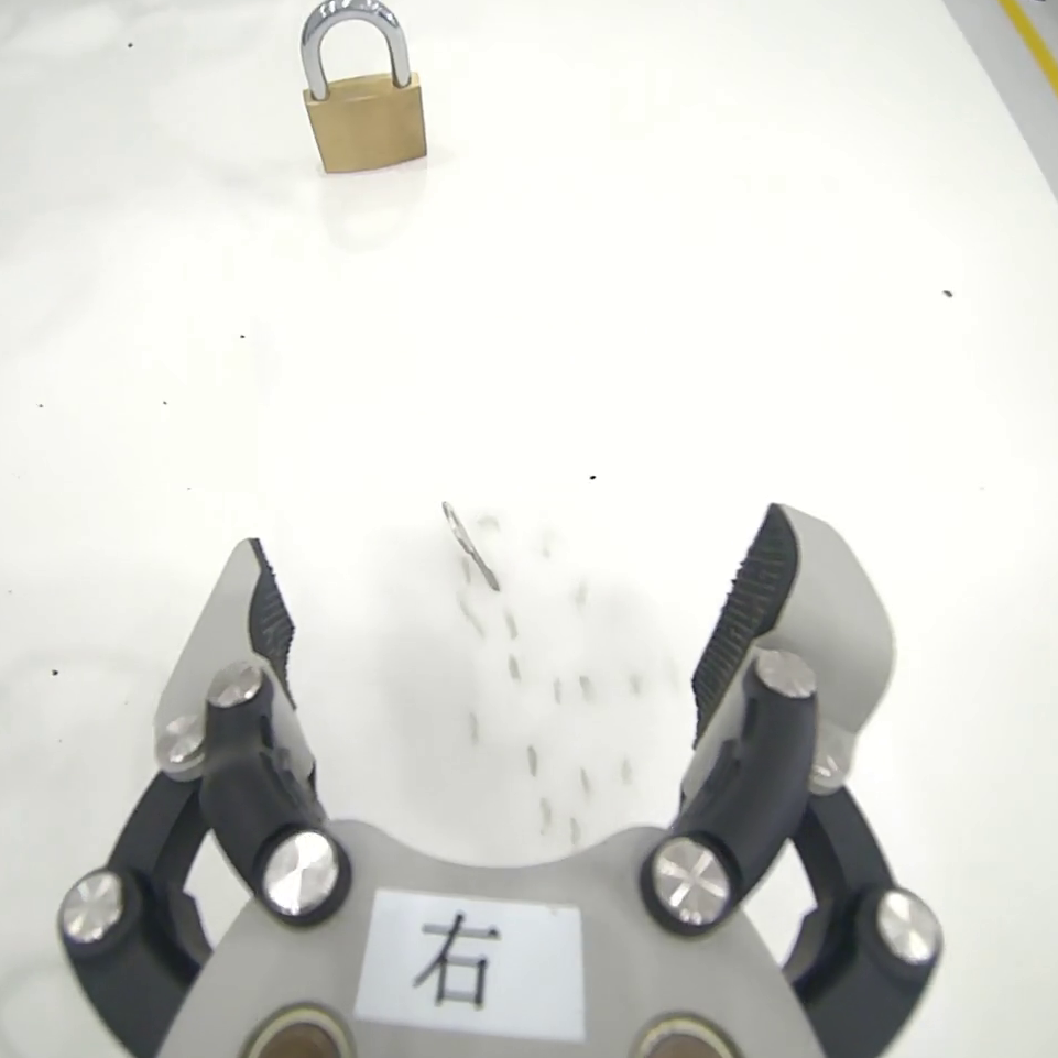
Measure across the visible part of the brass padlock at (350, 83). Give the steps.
Physical span ≈ 4.0 cm
Edge pixels: (304, 95), (410, 69)
Span in the image = √((410 − 304)² + (95 − 69)²) = 109 px
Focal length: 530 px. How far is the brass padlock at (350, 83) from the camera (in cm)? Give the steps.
Depth = focal length × physical span / span in the image = 530 × 4.0 / 109 = 19.4 cm
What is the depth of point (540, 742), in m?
0.166
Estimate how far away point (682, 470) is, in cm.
18.7
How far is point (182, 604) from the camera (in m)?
0.178
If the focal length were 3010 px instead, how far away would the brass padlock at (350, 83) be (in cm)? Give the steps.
Depth = focal length × physical span / span in the image = 3010 × 4.0 / 109 = 110.5 cm
